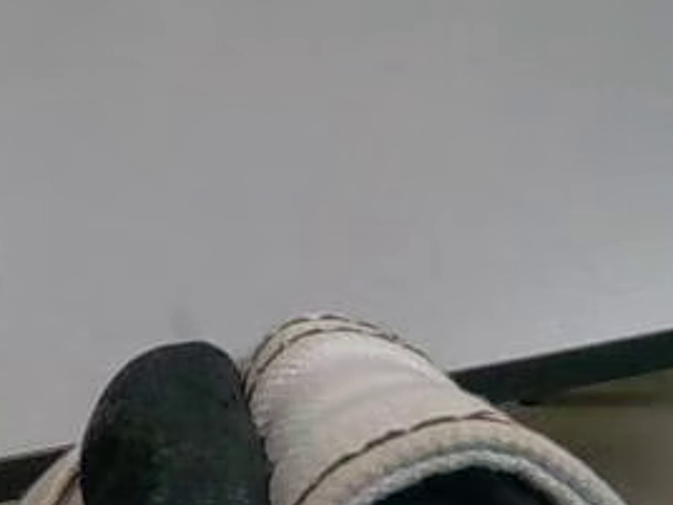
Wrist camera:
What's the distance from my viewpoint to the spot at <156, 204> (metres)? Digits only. 0.384
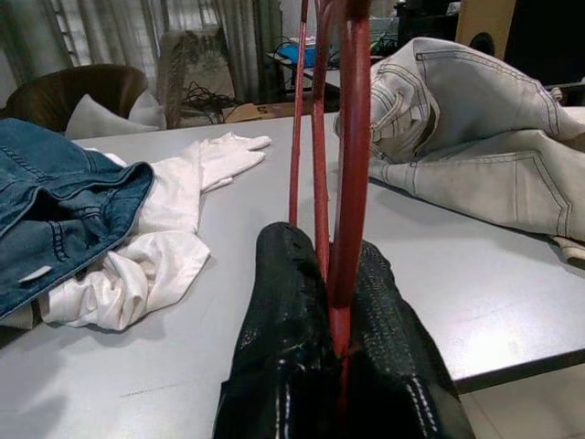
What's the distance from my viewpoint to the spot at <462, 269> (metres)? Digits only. 0.336
